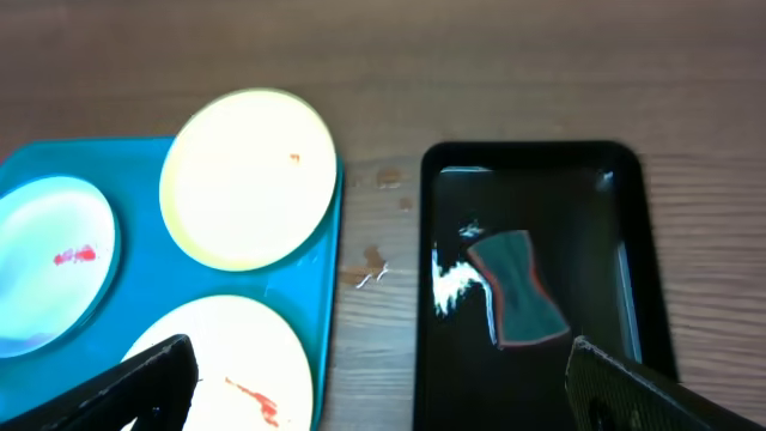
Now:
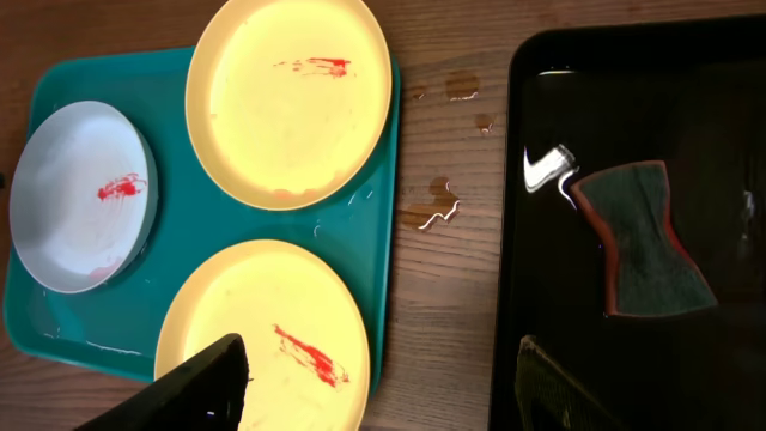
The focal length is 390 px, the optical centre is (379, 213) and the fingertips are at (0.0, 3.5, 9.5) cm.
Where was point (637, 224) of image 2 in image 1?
[511, 274]
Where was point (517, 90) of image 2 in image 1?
[427, 181]
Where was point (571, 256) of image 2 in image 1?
[470, 303]
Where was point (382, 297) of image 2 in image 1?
[324, 344]
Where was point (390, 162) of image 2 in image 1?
[333, 232]
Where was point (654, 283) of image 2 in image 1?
[525, 317]
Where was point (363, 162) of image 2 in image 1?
[311, 231]
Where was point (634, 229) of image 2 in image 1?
[510, 278]
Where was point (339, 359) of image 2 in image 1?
[282, 404]
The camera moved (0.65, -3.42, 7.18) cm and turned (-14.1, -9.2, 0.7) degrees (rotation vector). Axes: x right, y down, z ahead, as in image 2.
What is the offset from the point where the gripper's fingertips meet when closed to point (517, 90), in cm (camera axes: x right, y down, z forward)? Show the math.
In image 1: (427, 181)
Lens distortion: small
Without the rotation = (427, 181) rotated by (14.1, 9.2, -0.7) degrees = (496, 76)
Shift in x = 496 - 517 = -21 px
Pixels from centre = 496 - 379 = 117 px
Depth = (focal length * move right - pixels from centre * move ahead) / shift = (390 * 0.65 - 117 * 7.18) / (-21) = (253.5 - 840.06) / (-21) = -586.56 / (-21) = 27.9 cm
Right of the camera: about 10.0 cm
Down from the camera: about -8.9 cm
From the fingertips = (right, down, depth) - fingertips = (10.0, -8.9, 27.9) - (0.0, 3.5, 9.5) = (10.0, -12.4, 18.4) cm
Would the fingertips close on that exact spot? no
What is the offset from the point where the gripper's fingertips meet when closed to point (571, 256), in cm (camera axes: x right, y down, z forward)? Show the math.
In image 1: (470, 303)
Lens distortion: small
Without the rotation = (470, 303) rotated by (14.1, 9.2, -0.7) degrees = (537, 206)
Shift in y = 206 - 256 = -50 px
Pixels from centre = 206 - 213 = -7 px
Depth = (focal length * move down - pixels from centre * move ahead) / shift = (390 * (-3.42) - (-7) * 7.18) / (-50) = (-1333.8 - (-50.26)) / (-50) = -1283.54 / (-50) = 25.7 cm
Right of the camera = (x - centre x) * depth / focal length = (571 - 379) * 25.7 / 390 = 12.7 cm
Down from the camera = (y - centre y) * depth / focal length = (256 - 213) * 25.7 / 390 = 2.8 cm
From the fingertips = (right, down, depth) - fingertips = (12.7, 2.8, 25.7) - (0.0, 3.5, 9.5) = (12.7, -0.7, 16.2) cm
Would the fingertips close on that exact spot? no
